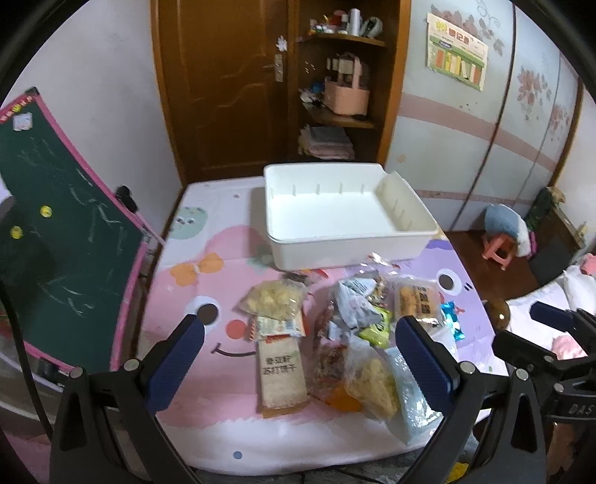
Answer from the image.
For point (325, 140) and point (108, 241), how much farther from the camera is the first?
[A] 75 cm [B] 153 cm [C] 18 cm [D] 37 cm
Answer: A
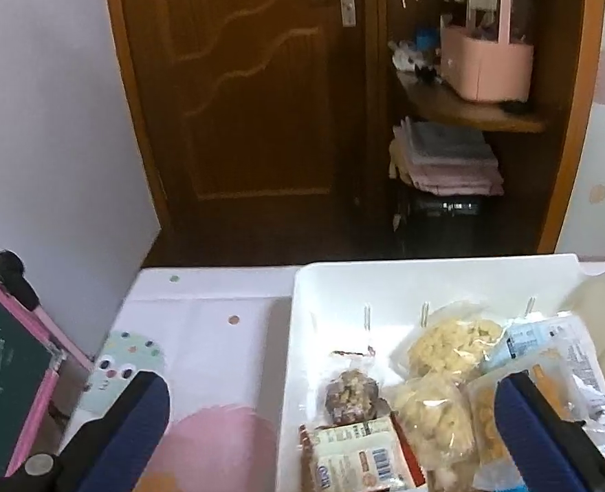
For point (496, 202) and point (404, 422), how much farther from the camera is the first?
[A] 37 cm [B] 81 cm [C] 388 cm [D] 178 cm
Answer: B
